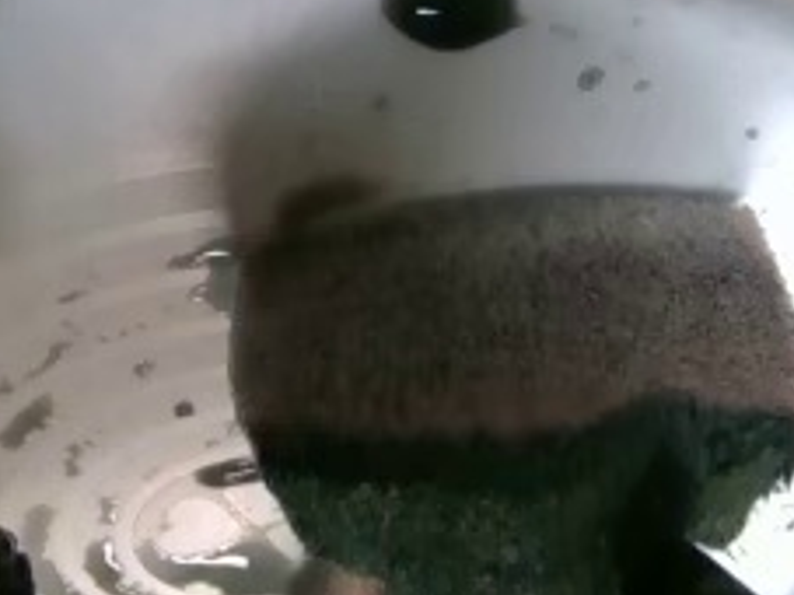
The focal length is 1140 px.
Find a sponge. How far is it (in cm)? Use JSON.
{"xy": [519, 376], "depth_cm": 9.0}
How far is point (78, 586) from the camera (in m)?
0.14
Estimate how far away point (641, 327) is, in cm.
9.3
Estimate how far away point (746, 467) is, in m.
0.09
